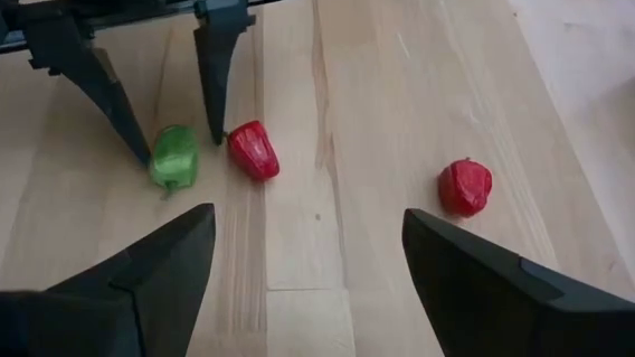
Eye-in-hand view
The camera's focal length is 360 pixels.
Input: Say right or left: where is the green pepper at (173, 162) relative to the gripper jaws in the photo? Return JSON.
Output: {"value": "left"}
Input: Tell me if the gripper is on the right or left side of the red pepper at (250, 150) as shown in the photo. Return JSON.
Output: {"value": "right"}
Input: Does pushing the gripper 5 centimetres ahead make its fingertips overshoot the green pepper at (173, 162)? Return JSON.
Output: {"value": false}
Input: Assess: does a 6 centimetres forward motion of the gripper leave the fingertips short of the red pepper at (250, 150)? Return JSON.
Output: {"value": true}
